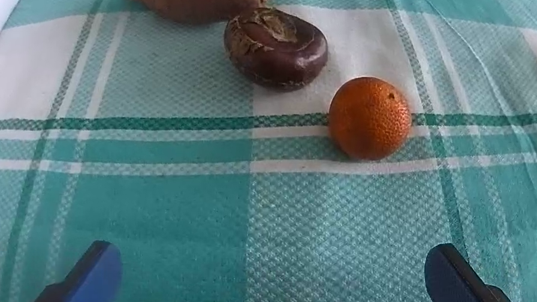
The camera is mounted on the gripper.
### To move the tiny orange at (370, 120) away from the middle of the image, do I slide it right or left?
right

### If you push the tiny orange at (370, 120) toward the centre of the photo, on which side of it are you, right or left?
right

